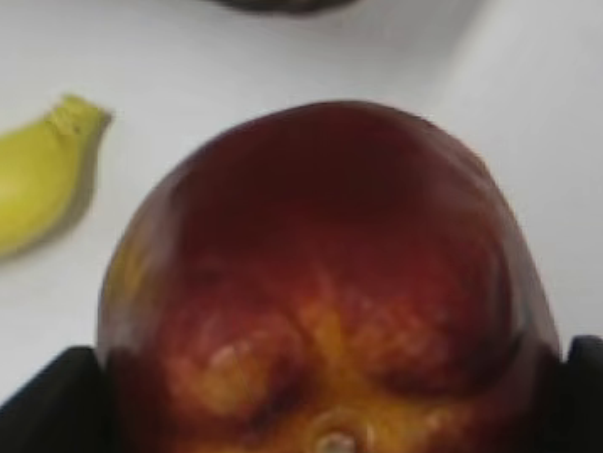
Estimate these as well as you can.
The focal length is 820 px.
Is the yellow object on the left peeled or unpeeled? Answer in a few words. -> It looks unpeeled.
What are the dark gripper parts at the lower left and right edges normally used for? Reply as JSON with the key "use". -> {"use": "gripping and holding objects"}
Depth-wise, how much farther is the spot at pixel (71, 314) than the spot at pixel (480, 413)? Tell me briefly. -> 19.7 cm behind.
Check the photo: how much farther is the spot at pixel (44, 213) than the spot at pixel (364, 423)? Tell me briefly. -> About 18.1 cm.
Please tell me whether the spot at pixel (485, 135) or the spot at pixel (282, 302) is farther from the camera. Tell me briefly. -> The spot at pixel (485, 135), it's more distant.
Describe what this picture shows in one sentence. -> A shiny dark red and orange fruit-like object is seen close up over a pale surface, with part of a yellow banana-like object to the left and dark shapes at the edges.
